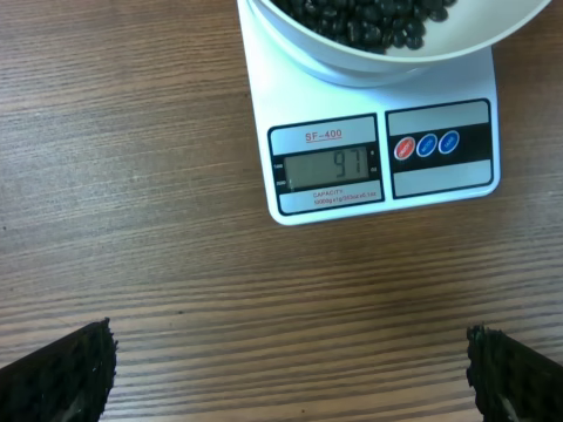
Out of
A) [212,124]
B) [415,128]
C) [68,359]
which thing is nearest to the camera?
[68,359]

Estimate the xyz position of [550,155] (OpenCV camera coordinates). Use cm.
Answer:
(18.9, -3.9, 25.6)

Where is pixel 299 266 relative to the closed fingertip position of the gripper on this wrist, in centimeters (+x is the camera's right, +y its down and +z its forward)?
(0.9, 0.4, 16.4)

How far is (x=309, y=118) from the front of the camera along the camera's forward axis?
23.2 cm

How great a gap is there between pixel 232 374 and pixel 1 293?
162mm

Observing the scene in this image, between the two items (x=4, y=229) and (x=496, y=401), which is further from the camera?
(x=4, y=229)

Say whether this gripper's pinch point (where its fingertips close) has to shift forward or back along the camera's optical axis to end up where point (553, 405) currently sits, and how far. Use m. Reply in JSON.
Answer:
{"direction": "back", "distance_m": 0.029}

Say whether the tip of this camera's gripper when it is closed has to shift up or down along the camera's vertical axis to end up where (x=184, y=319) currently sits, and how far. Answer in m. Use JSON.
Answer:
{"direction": "down", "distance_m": 0.040}

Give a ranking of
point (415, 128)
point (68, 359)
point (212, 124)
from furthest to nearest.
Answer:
point (212, 124) > point (415, 128) > point (68, 359)

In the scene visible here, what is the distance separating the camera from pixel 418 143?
0.23m

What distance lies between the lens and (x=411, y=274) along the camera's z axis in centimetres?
26.0

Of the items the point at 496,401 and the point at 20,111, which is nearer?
the point at 496,401

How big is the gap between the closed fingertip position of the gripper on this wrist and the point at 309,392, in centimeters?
19.4

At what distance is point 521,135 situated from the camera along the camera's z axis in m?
0.26

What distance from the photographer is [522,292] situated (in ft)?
0.86

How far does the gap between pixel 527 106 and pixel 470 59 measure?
62 mm

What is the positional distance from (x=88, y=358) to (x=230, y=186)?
0.18m

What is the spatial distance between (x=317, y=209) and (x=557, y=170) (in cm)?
17.5

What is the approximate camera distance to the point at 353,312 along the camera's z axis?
26.1cm

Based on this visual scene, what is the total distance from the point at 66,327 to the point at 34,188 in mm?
95

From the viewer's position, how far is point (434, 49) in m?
0.20

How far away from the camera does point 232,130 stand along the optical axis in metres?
0.25

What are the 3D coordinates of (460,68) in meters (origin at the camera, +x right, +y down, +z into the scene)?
(0.111, -0.088, 0.230)

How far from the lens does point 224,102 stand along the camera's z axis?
0.25 metres

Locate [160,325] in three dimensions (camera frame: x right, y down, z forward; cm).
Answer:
(-8.2, 7.7, 26.1)

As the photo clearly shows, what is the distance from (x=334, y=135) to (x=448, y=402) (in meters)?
0.21

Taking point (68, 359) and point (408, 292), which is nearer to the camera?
point (68, 359)
